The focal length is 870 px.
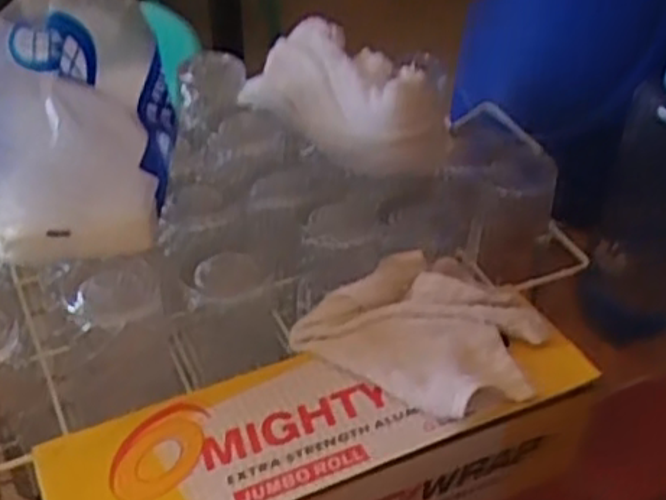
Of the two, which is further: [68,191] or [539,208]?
[539,208]

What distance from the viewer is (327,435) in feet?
1.753

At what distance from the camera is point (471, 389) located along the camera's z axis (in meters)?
0.536

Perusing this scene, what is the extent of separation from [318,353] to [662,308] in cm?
34.1

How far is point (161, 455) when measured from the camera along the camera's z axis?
0.522 m

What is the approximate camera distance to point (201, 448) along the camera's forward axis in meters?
0.526

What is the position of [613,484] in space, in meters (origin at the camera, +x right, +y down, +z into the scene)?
(0.229, 0.191, 0.698)

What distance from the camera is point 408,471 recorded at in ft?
1.788

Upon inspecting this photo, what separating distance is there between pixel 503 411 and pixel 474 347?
50mm

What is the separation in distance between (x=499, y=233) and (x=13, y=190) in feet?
1.189

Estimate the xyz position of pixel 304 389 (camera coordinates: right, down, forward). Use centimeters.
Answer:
(-1.9, 9.2, 56.6)

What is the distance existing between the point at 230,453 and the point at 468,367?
0.169 m

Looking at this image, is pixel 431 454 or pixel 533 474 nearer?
pixel 431 454

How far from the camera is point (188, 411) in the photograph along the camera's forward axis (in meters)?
0.547

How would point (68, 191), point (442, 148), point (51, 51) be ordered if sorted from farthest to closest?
point (442, 148) → point (51, 51) → point (68, 191)

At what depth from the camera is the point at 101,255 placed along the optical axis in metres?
0.557

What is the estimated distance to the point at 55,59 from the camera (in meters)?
0.581

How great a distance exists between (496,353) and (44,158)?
1.035ft

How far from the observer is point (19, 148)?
51.2cm

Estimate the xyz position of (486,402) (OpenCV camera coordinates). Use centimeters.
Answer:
(9.8, 9.8, 55.1)

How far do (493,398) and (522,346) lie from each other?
5.7cm

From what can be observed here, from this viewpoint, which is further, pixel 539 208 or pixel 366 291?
pixel 539 208

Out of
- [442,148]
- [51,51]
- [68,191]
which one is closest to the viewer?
[68,191]
